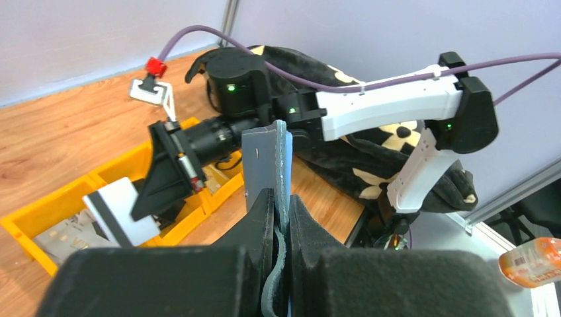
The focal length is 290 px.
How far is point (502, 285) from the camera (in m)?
0.756
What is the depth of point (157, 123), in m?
0.336
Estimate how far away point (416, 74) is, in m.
0.374
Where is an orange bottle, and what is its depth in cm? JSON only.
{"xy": [530, 263], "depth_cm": 72.7}
